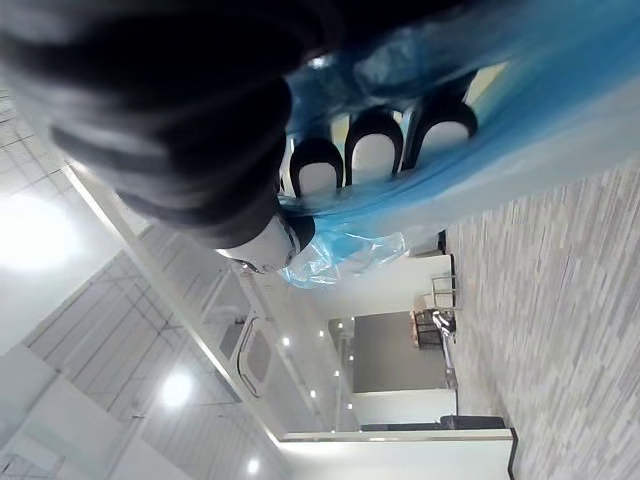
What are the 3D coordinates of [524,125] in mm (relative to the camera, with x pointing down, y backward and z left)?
(-37, -89, -63)

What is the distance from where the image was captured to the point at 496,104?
8.4cm

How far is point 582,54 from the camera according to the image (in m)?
0.08

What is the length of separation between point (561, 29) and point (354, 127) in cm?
5.2

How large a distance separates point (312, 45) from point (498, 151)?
72 mm

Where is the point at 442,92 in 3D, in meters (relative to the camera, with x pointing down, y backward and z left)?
(-0.043, -0.081, -0.035)

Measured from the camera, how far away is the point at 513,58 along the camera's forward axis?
0.07 metres

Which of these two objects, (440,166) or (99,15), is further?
(440,166)

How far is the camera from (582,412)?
140.3 centimetres

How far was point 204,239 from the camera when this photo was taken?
80 millimetres

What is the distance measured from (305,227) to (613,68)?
9.7 cm

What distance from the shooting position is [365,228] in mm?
118

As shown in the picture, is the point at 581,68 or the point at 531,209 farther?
the point at 531,209

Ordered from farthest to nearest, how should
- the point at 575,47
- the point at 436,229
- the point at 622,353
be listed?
the point at 622,353
the point at 436,229
the point at 575,47

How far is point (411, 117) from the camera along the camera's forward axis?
88 millimetres

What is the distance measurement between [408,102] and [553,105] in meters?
0.04

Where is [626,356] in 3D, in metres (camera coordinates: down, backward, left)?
(0.389, -1.082, -1.167)

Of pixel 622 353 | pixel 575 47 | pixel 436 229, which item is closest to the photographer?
pixel 575 47

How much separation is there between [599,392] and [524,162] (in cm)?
175.9

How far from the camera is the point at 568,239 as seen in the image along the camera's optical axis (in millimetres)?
1359

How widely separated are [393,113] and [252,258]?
6.0 centimetres

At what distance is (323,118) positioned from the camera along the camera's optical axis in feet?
0.29

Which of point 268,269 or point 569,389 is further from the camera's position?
point 569,389
